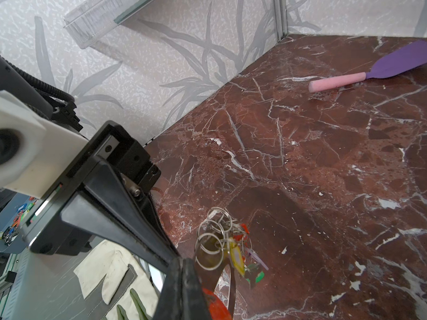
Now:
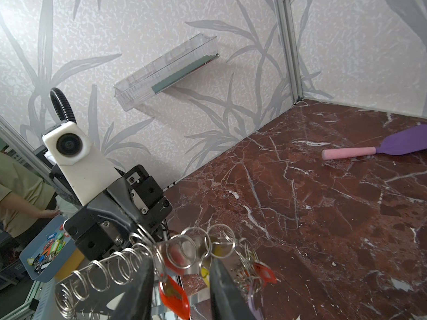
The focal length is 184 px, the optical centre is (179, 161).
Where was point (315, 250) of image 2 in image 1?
[301, 183]
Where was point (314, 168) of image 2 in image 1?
[300, 103]
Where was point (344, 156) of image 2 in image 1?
[332, 86]
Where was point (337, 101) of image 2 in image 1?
[324, 32]
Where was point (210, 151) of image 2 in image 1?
[189, 102]
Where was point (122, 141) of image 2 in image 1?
[87, 94]
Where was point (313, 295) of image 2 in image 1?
[300, 226]
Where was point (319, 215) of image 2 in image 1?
[305, 149]
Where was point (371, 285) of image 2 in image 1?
[358, 209]
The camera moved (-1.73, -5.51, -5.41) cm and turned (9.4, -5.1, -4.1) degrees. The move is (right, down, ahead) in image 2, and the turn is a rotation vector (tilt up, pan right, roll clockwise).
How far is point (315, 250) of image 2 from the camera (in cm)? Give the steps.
In image 1: (301, 183)
Lens distortion: small, but non-square pixels can throw off triangulation
Depth ≈ 36.3 cm
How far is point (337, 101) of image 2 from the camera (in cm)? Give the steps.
In image 1: (324, 32)
Lens distortion: small, but non-square pixels can throw off triangulation
Depth ≈ 67.1 cm
